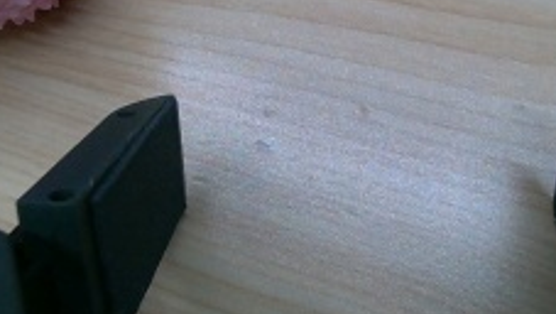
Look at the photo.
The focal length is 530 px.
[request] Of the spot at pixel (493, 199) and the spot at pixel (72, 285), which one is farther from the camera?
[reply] the spot at pixel (493, 199)
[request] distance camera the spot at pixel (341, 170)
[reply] 0.105 m
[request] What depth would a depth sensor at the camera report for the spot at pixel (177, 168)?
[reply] 0.092 m
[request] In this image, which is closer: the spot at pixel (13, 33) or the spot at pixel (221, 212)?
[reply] the spot at pixel (221, 212)
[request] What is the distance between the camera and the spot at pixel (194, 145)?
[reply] 0.110 m
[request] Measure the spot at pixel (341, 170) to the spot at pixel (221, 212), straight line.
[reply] 0.024 m
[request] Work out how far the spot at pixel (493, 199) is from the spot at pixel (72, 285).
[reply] 0.074 m
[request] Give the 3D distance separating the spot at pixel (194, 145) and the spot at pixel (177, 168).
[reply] 0.018 m
